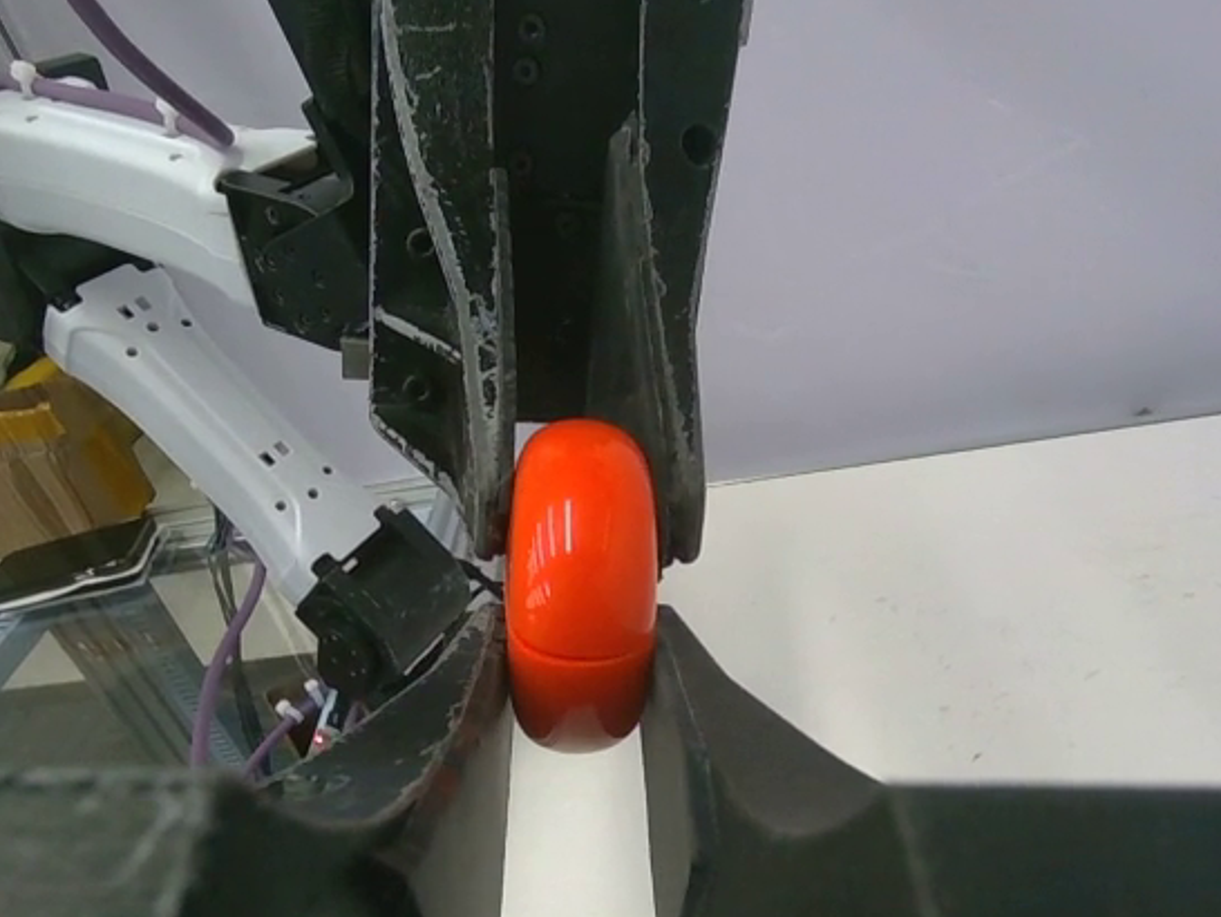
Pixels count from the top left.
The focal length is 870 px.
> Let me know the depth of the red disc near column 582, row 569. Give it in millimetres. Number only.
112
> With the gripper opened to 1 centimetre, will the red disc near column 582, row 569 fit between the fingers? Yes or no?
no
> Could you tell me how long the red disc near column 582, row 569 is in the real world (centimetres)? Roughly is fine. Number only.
5
